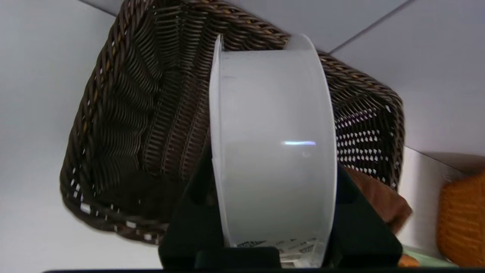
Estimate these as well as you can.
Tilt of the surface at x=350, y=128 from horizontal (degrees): 79
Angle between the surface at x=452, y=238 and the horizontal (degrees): 74
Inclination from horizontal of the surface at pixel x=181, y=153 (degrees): 2
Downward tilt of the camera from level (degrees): 68
